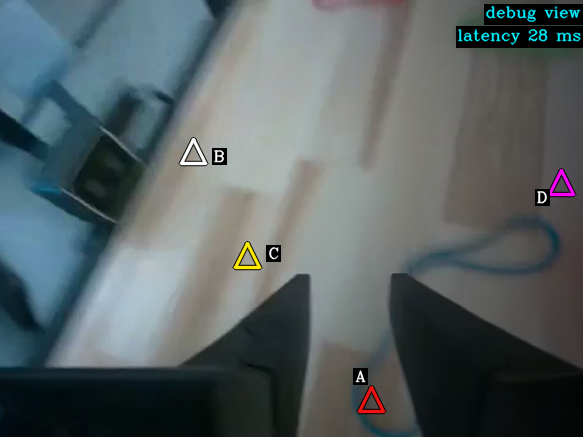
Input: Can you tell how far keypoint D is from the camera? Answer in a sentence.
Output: The distance from the camera to keypoint D is 19.6 cm.
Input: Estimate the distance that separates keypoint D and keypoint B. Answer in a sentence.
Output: The distance from keypoint D to keypoint B is 22.1 cm.
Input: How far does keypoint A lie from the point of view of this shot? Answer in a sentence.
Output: The distance from the camera to keypoint A comes out to 17.6 cm.
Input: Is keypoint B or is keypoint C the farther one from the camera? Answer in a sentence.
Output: Depth comparison of keypoint B and keypoint C: the farther is keypoint B.
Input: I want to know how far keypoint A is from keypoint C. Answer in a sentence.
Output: Keypoint A and keypoint C sit about 9.9 cm from each other.
